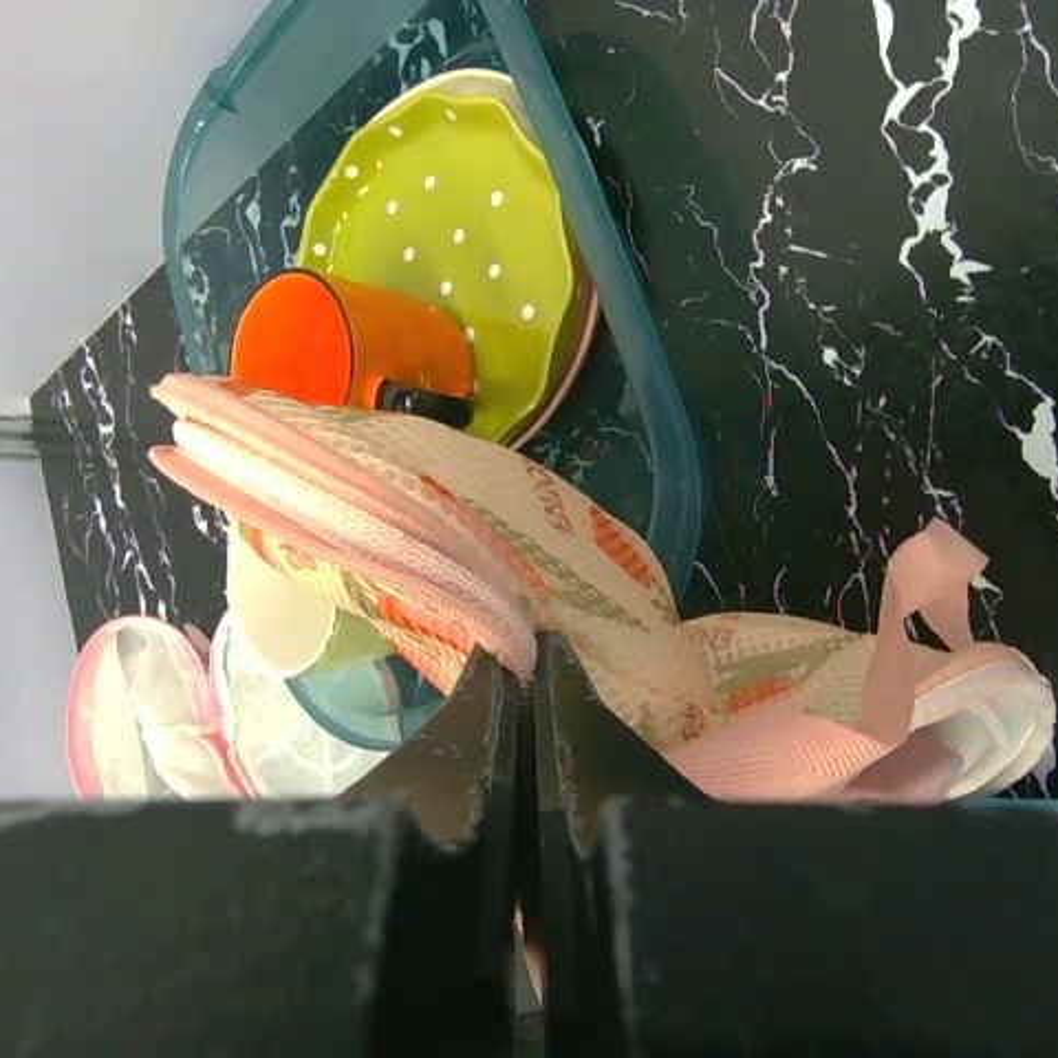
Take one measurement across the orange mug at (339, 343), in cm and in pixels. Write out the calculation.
True size ≈ 11.1 cm
Edges: (239, 320), (471, 374)
Apparent size = √((471 - 239)² + (374 - 320)²) = 238 px
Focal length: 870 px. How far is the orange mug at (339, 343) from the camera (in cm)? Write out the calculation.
Depth = focal length × true size / apparent size = 870 × 11.1 / 238 = 40.6 cm
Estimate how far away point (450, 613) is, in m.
0.132
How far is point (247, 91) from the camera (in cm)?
47.1
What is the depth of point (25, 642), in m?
0.761
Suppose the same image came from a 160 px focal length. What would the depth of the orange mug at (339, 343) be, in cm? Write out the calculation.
Depth = focal length × true size / apparent size = 160 × 11.1 / 238 = 7.5 cm
